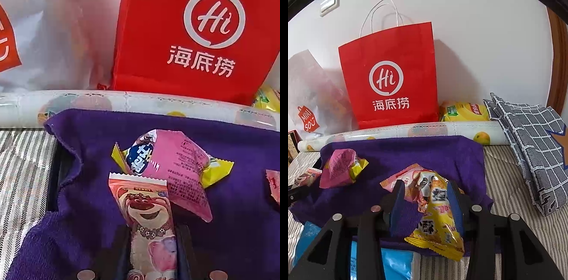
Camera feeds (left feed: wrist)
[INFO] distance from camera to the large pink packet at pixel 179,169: 7 inches.
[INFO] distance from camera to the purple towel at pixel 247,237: 7 inches.
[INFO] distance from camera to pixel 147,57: 11 inches.
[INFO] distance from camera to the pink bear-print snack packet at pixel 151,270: 3 inches.
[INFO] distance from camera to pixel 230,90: 13 inches.
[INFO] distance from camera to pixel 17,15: 8 inches.
